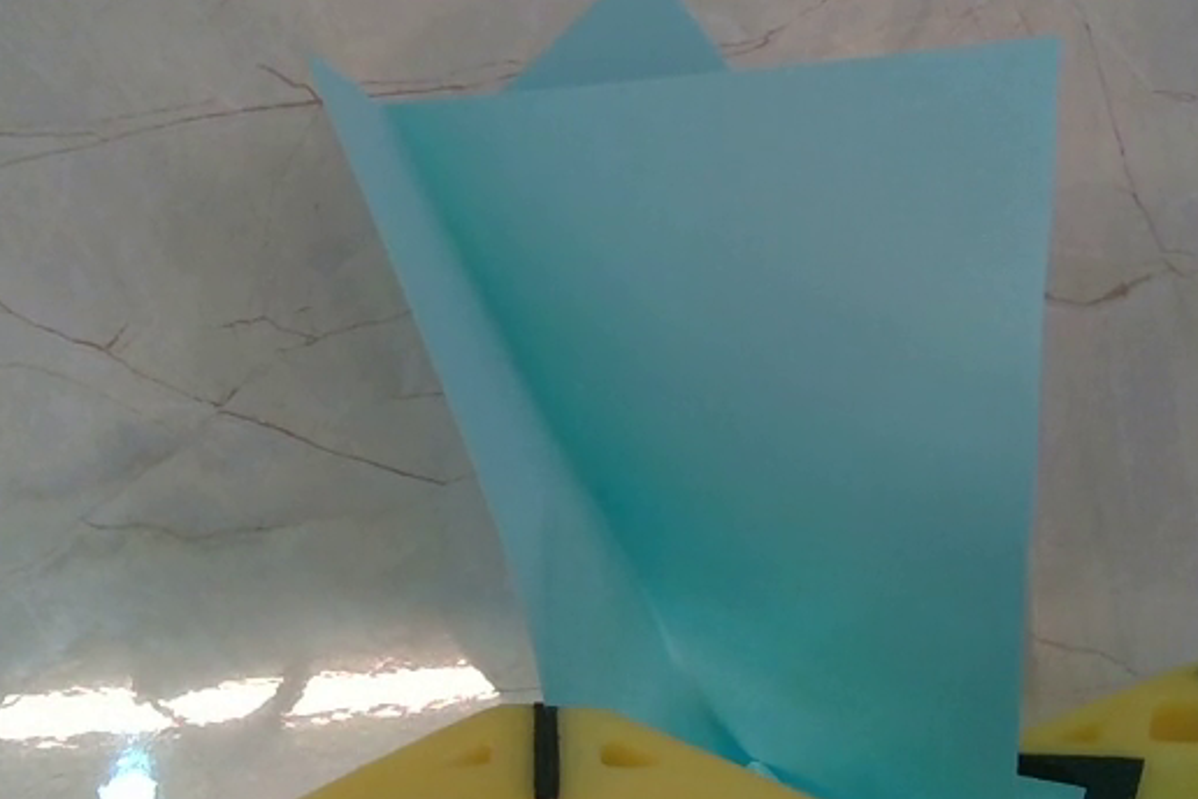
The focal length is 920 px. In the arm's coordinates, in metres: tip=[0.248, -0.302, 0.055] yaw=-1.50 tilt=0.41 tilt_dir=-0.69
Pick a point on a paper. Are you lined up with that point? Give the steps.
Paper: at (727, 307)
Spot straight below the gripper: (470, 625)
Offset right in the image ≈ 0.029 m
Offset up in the image ≈ 0.044 m
Image right, in the arm's axes = (cos(yaw), sin(yaw)) = (cos(-1.50), sin(-1.50)) = (0.071, -0.997)
Image up, in the arm's axes = (-sin(yaw), cos(yaw)) = (0.997, 0.071)
Move = offset right × image right + offset up × image up = 0.029 × (0.071, -0.997) + 0.044 × (0.997, 0.071) = (0.046, -0.026) m
New position = tip + move = (0.248, -0.302) + (0.046, -0.026) = (0.294, -0.328) m
Length of the move = √(0.046² + (-0.026)²) = 0.053 m
Lined up (within 0.02 m)? 0.053 ≥ 0.02, so no
